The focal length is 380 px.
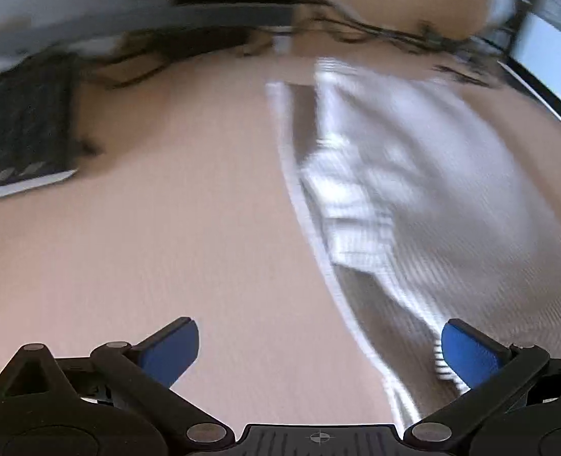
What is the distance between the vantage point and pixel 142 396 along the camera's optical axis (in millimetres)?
72

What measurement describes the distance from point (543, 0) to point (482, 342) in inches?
20.84

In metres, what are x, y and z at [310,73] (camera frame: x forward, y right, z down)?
(0.394, 0.031, -0.167)

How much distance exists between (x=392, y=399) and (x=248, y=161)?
0.20 meters

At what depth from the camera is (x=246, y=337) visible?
0.20 metres

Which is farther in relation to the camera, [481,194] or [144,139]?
[144,139]

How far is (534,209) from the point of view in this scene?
25.6 centimetres

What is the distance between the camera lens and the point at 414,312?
0.661 feet

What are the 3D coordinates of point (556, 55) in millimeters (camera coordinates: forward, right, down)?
(374, 359, -233)

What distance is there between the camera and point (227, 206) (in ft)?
0.85

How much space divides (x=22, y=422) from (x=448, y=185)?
27.5 centimetres

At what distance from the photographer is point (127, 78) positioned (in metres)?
0.36

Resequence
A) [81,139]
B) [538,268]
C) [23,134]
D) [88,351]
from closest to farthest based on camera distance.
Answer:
[88,351] → [538,268] → [23,134] → [81,139]

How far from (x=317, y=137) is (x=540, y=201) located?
0.19 metres

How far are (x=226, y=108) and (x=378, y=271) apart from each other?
0.683 ft

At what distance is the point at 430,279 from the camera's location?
20.5 cm

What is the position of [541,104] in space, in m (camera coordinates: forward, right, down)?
(0.437, 0.367, -0.180)

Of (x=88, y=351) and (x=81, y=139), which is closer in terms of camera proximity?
(x=88, y=351)

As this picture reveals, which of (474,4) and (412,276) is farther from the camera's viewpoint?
(474,4)

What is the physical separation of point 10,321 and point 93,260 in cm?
6.8

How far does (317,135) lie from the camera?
0.981 feet

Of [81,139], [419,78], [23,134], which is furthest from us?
[419,78]

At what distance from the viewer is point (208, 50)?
0.41 meters
